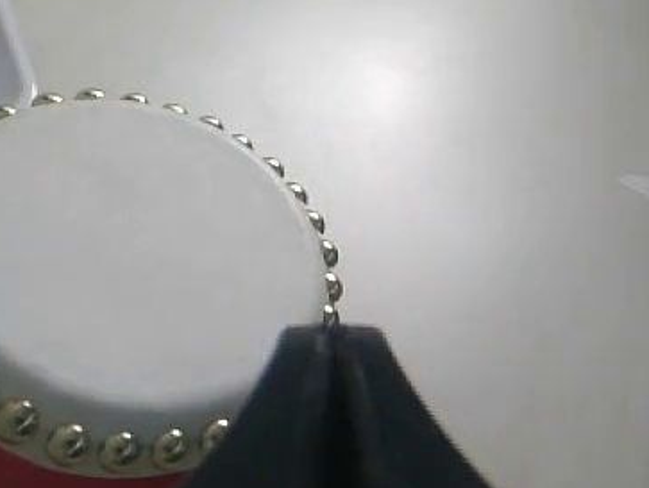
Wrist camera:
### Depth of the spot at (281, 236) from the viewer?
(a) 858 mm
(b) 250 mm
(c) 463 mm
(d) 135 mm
(b)

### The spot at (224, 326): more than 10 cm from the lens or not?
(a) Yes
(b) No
(a)

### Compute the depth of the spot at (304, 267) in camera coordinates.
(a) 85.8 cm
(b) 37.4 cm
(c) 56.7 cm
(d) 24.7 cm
(d)

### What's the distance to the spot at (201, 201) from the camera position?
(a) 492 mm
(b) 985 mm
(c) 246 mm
(c)

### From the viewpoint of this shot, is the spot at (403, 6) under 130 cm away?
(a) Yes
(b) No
(a)

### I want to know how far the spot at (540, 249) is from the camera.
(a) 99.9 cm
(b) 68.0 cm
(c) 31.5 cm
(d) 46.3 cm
(d)

